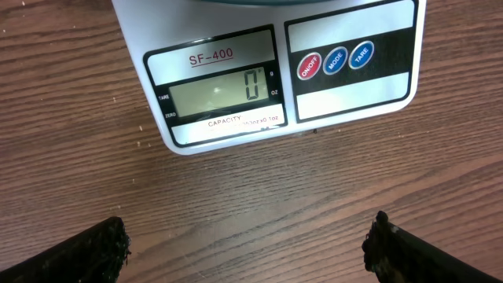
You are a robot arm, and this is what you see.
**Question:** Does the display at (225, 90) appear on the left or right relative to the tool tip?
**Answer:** Left.

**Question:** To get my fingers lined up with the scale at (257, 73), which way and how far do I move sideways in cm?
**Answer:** 0.3 centimeters to the right.

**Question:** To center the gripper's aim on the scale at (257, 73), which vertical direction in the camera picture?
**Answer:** Up.

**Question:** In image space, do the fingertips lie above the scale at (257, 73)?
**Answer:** No.

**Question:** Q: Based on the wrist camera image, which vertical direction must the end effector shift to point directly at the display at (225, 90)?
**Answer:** Up.

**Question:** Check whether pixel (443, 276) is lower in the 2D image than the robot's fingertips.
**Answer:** Yes.

